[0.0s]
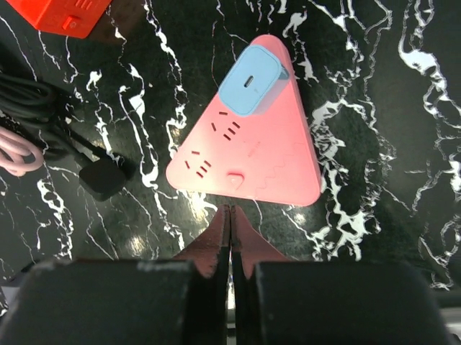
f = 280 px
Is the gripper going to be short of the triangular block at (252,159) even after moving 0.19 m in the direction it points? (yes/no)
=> No
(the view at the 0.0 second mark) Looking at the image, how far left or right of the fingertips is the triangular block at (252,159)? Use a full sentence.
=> The left/right displacement of the triangular block at (252,159) relative to the tool tip is 0.018 m to the right.
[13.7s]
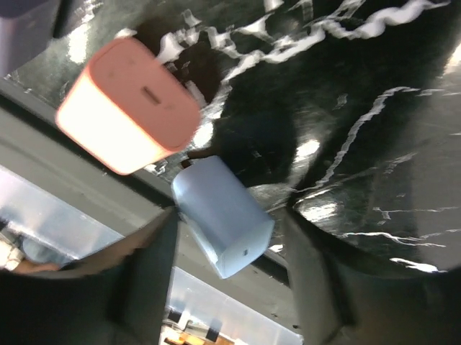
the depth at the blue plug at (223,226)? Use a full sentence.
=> The camera depth at the blue plug at (223,226) is 0.126 m.
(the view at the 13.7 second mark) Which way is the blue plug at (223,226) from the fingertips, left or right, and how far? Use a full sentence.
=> Centering the tool tip on the blue plug at (223,226) calls for a sideways translation of 0.003 m to the left.
